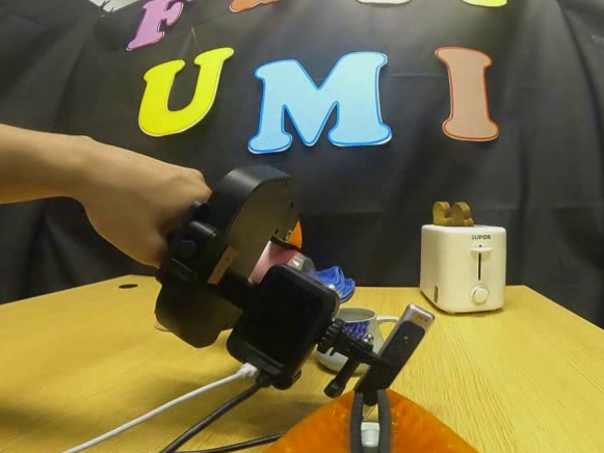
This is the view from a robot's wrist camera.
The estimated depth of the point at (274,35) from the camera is 32.3 inches.
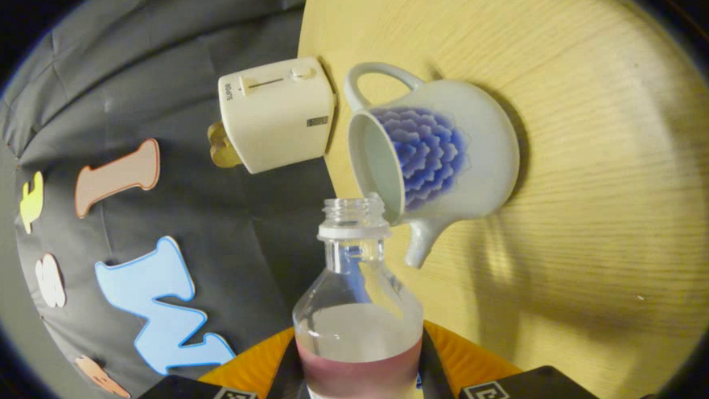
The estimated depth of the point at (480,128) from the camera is 4.1 inches.
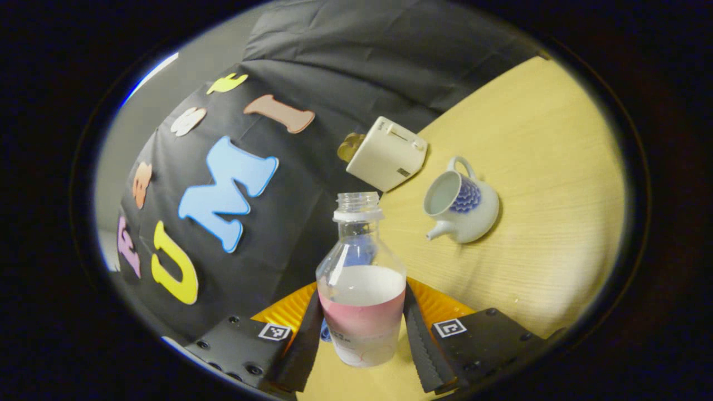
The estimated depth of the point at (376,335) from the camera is 3.6 inches.
